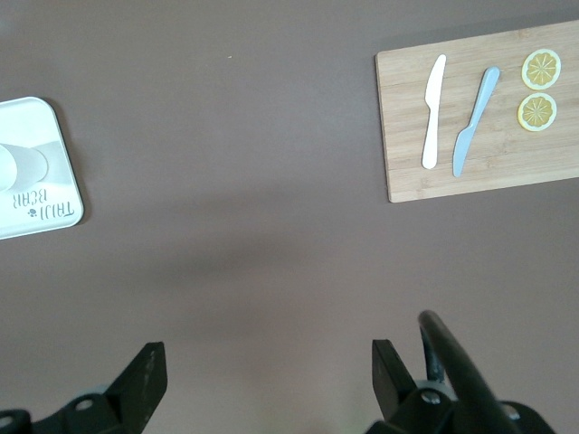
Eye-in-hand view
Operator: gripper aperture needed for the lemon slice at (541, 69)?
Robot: 5.7 cm
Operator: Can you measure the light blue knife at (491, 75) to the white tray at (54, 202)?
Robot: 75.1 cm
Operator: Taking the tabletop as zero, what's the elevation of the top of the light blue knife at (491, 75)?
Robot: 1.7 cm
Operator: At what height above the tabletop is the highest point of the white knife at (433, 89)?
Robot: 1.6 cm
